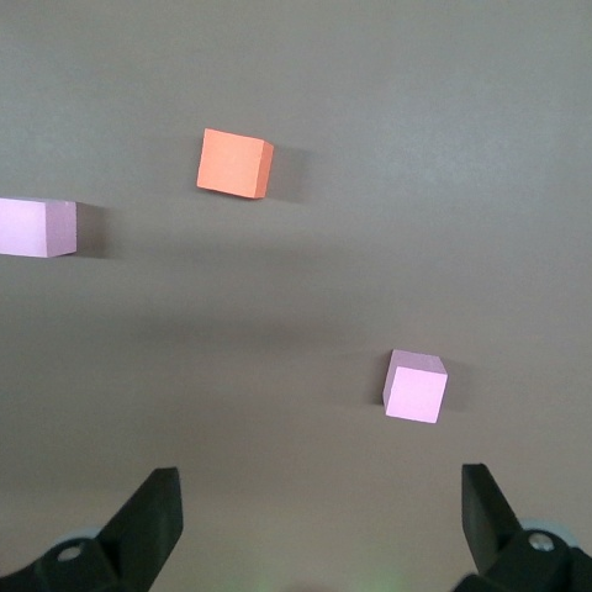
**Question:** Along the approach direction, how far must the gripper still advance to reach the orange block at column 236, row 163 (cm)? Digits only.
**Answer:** 34.8

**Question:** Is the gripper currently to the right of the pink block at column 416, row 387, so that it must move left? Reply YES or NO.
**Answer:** NO.

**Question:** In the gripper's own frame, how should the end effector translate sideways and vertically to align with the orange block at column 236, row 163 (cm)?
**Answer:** 10.8 to the left, 15.9 up

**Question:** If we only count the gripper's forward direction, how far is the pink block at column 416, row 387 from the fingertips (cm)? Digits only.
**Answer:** 37.0

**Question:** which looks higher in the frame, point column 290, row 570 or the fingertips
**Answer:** The fingertips.

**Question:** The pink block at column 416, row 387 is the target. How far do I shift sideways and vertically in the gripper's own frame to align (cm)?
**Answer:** 8.4 to the right, 8.6 down

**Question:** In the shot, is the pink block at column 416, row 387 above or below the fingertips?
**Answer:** Above.

